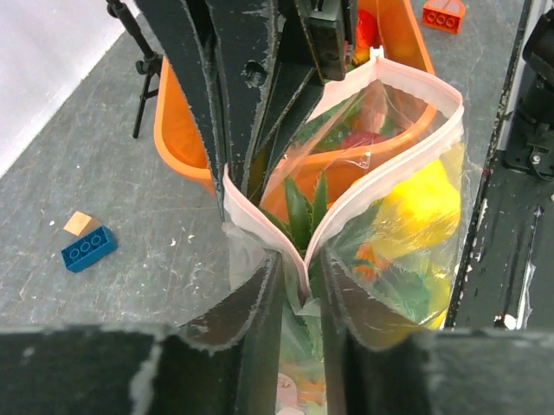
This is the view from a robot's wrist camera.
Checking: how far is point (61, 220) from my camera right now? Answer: 0.570 meters.
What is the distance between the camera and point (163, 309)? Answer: 0.470 meters.
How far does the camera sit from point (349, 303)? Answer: 0.088 meters.
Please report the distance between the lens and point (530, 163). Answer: 0.437 meters.
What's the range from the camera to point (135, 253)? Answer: 0.516 meters.
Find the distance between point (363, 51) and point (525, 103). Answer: 0.226 meters.
